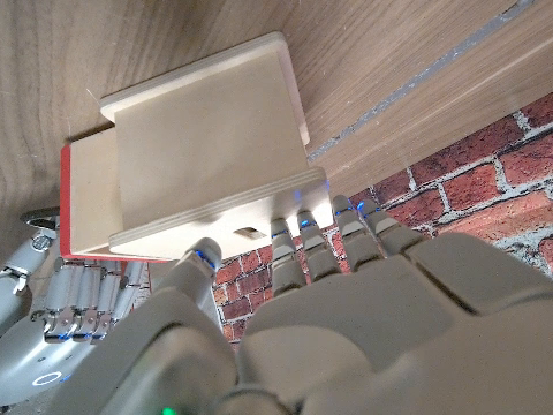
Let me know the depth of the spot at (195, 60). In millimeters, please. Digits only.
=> 188
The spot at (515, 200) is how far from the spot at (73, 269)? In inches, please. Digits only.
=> 23.6
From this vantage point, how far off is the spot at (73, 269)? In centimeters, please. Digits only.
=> 25.7
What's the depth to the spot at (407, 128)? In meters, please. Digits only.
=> 0.331
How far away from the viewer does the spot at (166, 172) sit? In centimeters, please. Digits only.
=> 17.3
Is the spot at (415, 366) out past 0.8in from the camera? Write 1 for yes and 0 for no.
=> 1
